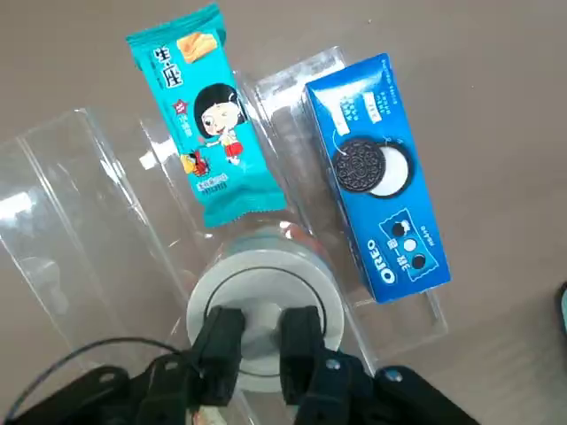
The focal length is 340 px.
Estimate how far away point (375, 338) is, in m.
0.361
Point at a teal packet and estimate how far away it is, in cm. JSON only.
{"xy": [180, 57], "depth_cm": 19.3}
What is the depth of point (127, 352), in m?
0.353
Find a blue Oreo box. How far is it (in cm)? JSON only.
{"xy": [355, 102], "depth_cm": 23.8}
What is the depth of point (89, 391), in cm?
8.9
